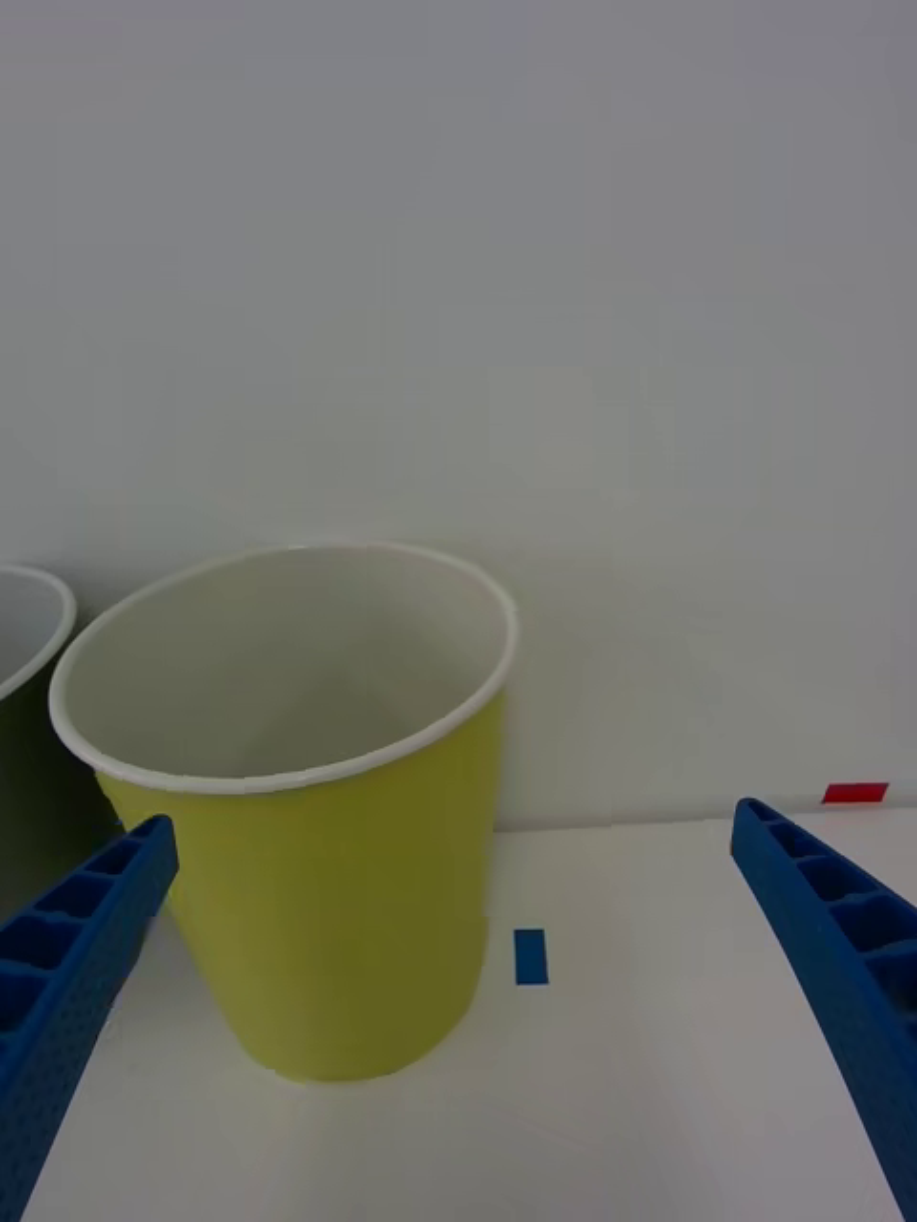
Before I do anything, I need to know how wide the light green bin is.
1: 10 centimeters
2: 17 centimeters
3: 3 centimeters
4: 6 centimeters
2
The length of the light green bin is what?
1: 125 centimeters
2: 58 centimeters
3: 27 centimeters
3
